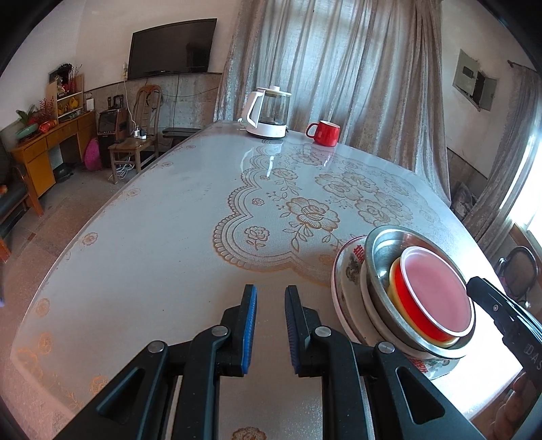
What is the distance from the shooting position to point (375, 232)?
0.201 metres

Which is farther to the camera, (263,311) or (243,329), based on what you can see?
(263,311)

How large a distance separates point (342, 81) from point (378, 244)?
184.3cm

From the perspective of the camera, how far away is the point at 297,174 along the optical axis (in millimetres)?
451

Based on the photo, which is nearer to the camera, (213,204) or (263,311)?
(263,311)

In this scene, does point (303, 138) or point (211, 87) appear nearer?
point (303, 138)

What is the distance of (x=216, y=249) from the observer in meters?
0.241

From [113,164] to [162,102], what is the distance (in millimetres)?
812

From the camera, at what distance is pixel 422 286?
0.196 metres

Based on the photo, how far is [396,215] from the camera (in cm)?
40.8

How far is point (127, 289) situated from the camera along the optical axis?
0.574 feet

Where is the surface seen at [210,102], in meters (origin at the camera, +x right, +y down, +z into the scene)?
(-0.560, -1.286, 1.637)

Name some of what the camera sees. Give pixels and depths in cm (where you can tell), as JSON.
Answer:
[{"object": "glass kettle", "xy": [268, 112]}, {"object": "table", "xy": [152, 237], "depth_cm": 23.5}, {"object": "red mug", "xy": [324, 132], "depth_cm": 67.0}, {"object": "yellow bowl", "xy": [393, 274], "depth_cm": 16.8}, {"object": "flower-patterned plate", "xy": [349, 267], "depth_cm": 20.4}, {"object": "steel bowl", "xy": [379, 247], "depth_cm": 20.0}]

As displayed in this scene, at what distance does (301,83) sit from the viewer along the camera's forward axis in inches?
56.10

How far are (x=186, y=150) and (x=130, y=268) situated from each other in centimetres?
36.8

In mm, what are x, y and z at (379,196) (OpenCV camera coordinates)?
(275, -99, 462)

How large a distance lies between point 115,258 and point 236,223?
0.556 feet

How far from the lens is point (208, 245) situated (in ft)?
0.800
